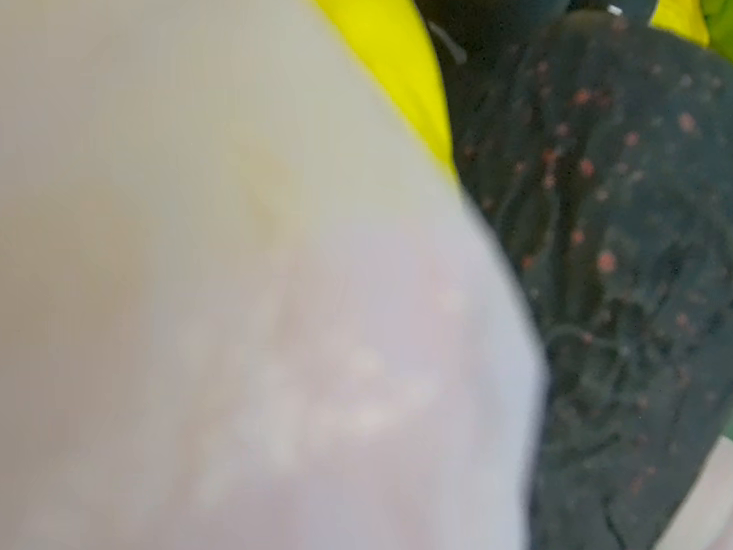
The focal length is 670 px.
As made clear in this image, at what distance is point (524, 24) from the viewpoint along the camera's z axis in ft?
0.350

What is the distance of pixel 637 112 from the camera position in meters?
0.098

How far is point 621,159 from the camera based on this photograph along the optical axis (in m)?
0.094

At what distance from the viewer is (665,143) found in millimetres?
96
